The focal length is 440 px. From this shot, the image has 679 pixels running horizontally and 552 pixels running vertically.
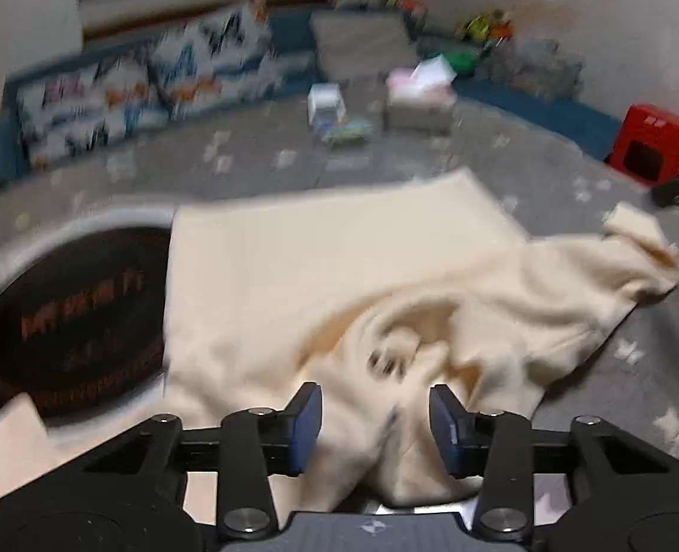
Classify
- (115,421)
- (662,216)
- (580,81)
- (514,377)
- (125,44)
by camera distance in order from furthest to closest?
1. (580,81)
2. (125,44)
3. (662,216)
4. (115,421)
5. (514,377)

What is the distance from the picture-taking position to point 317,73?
7.272 feet

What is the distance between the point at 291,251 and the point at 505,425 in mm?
262

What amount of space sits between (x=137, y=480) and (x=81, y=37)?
89.95 inches

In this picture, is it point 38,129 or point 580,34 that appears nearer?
point 38,129

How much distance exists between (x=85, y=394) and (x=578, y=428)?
10.58 inches

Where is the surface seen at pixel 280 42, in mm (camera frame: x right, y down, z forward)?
(-325, -1208, 2052)

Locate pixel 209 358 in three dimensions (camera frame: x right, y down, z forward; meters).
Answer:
(-0.075, 0.047, 0.242)

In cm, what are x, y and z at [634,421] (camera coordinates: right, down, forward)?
(17.3, 8.6, 20.9)

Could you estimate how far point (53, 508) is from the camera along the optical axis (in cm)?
5.3

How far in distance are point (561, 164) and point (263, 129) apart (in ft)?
1.298

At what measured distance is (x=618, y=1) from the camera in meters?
1.505

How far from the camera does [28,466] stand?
193 millimetres

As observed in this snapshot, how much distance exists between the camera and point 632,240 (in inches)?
12.09

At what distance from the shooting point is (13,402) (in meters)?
0.230

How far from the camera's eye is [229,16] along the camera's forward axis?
5.880 ft

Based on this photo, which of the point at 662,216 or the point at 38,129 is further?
the point at 38,129

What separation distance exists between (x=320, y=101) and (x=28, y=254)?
460 mm

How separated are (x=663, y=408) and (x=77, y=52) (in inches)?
90.35

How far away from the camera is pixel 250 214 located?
38.2cm

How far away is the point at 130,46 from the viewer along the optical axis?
1.637 meters

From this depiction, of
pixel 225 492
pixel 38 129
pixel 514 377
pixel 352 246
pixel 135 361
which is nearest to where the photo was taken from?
pixel 225 492

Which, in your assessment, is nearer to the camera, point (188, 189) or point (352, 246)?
point (352, 246)
